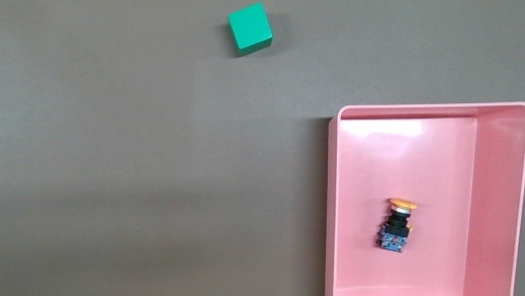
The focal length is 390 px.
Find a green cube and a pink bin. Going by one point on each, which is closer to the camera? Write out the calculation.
Green cube: at (250, 24), depth ~ 52.8 cm
Pink bin: at (454, 159), depth ~ 58.8 cm
Compare the depths: 52.8 < 58.8
Closer to the camera: green cube
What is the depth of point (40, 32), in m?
0.592
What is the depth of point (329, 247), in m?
0.572
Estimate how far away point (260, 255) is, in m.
0.633
